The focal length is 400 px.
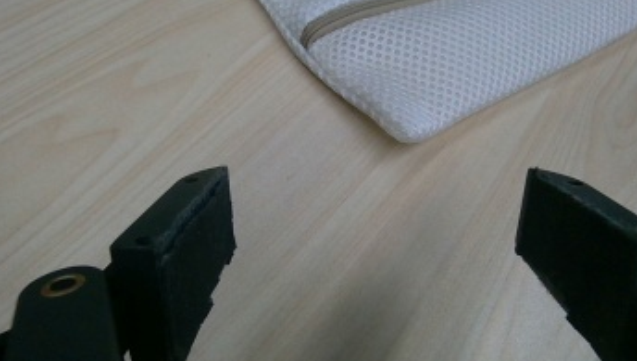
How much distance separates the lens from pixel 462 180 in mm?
160

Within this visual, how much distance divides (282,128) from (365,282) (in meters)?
0.07

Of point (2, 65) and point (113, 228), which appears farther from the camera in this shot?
point (2, 65)

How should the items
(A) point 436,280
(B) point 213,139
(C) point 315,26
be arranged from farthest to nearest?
1. (C) point 315,26
2. (B) point 213,139
3. (A) point 436,280

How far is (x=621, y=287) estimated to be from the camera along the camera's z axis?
66mm

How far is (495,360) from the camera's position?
0.422ft

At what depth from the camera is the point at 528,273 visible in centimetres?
14.3

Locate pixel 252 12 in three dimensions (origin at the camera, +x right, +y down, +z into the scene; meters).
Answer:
(-0.033, -0.084, 0.200)

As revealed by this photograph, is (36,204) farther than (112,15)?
No

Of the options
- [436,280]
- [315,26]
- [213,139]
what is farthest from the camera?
[315,26]

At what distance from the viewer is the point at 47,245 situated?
5.52 inches

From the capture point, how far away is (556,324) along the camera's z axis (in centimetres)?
13.4

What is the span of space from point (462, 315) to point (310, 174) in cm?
7.4

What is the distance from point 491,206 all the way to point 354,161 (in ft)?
0.19

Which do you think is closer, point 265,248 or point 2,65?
point 265,248

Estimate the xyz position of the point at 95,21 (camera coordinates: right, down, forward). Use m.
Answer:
(-0.104, -0.075, 0.191)

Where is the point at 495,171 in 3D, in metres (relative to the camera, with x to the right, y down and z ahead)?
(0.074, -0.004, 0.163)

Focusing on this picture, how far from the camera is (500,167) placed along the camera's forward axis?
164mm

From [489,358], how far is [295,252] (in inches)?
2.86

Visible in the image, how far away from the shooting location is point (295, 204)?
0.15 m

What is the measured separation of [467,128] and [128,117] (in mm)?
142

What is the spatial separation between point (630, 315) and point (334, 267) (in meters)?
0.09

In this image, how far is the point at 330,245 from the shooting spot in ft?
0.47
